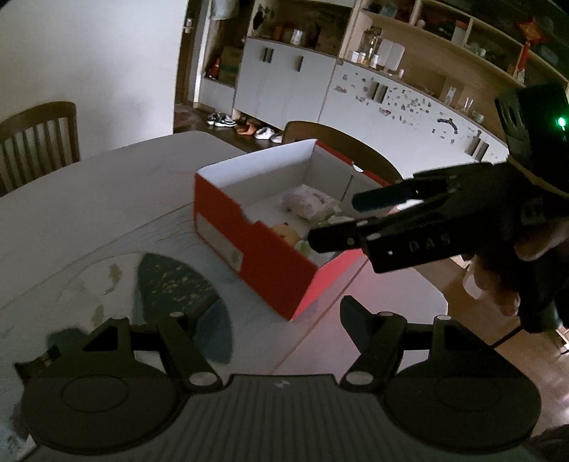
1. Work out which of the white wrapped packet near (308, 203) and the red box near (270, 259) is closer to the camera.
The red box.
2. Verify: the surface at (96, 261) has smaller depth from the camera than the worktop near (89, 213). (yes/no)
Yes.
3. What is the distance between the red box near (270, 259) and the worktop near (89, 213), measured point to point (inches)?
About 13.1 in.
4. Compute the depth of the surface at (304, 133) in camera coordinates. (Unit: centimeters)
About 85.2 cm.
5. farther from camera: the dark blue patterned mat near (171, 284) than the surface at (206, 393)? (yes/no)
Yes.
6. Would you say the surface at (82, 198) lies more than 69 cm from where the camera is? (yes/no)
No.
